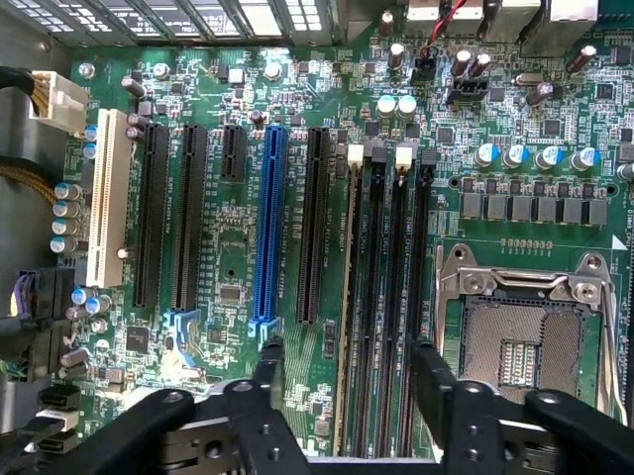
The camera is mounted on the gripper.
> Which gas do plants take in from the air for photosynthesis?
Carbon dioxide
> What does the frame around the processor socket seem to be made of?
Metal
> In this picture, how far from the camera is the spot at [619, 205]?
Approx. 16.8 cm
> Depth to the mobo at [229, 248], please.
Approx. 19.2 cm
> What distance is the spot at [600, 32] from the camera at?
Approx. 17.0 cm
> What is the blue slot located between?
Black slots
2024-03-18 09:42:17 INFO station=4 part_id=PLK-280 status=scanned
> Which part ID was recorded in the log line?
PLK-280
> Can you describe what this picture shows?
A green computer motherboard inside a metal case, with expansion slots, memory slots and an empty processor socket, and black gripper fingers at the bottom edge.
